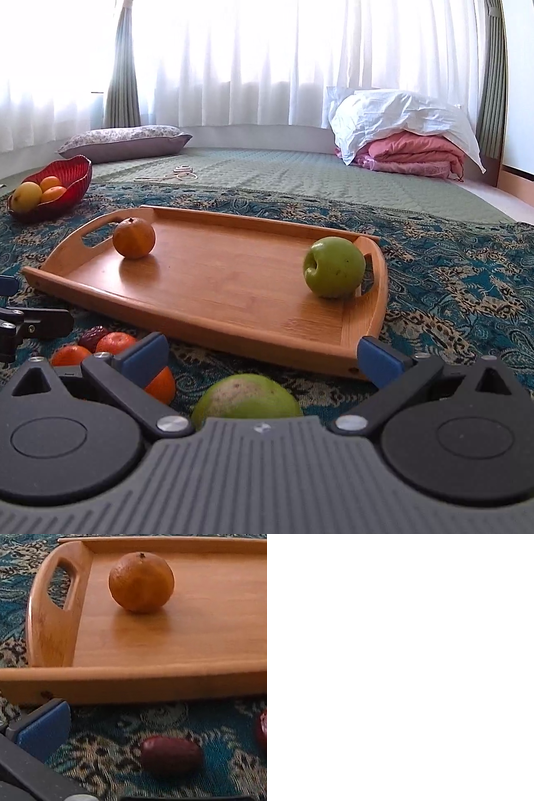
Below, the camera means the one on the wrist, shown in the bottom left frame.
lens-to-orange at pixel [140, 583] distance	26.7 centimetres
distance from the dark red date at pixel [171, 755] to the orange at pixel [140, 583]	14.4 centimetres
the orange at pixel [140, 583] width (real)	5.2 centimetres
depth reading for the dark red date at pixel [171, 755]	15.7 centimetres
